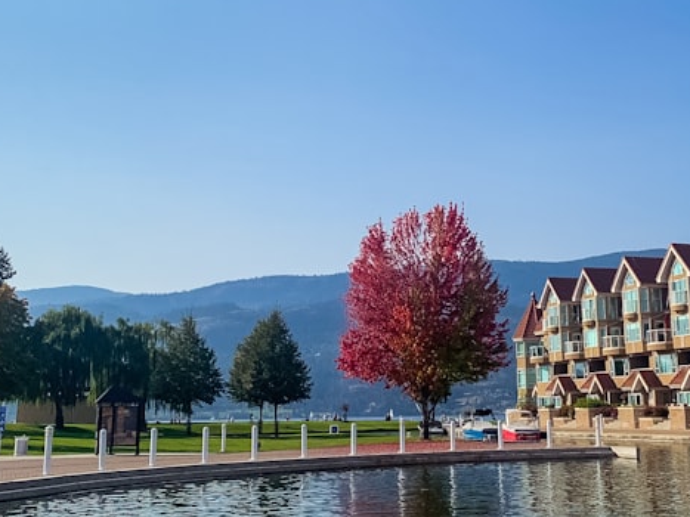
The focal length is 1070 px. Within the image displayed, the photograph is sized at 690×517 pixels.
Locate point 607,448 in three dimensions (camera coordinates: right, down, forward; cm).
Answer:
(1235, 884, 5050)

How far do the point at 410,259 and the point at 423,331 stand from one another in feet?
13.0

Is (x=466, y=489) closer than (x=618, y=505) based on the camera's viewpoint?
No

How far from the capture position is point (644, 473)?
4272cm

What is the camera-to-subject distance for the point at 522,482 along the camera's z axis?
40.0 meters

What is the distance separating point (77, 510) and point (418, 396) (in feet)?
94.0

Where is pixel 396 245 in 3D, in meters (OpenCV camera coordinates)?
(2.85, -0.72, 58.38)

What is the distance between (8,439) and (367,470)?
28.0 m

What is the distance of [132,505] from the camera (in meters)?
33.9

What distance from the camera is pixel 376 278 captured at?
58.1m

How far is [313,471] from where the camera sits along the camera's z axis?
4496 centimetres

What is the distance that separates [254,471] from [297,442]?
64.6ft

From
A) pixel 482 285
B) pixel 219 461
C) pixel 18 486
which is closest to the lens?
pixel 18 486

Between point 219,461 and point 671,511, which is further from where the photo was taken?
point 219,461

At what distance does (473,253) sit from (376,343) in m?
7.18

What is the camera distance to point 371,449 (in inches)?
2062

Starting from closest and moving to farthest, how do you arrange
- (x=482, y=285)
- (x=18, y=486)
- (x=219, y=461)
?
(x=18, y=486), (x=219, y=461), (x=482, y=285)

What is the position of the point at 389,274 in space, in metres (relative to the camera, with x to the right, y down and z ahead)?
(2.43, 0.78, 57.84)

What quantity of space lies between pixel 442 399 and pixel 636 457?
50.7 feet

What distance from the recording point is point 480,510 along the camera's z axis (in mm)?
31481

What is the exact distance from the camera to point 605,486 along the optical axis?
123ft

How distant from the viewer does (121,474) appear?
4054 centimetres

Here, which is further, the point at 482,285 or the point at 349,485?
the point at 482,285
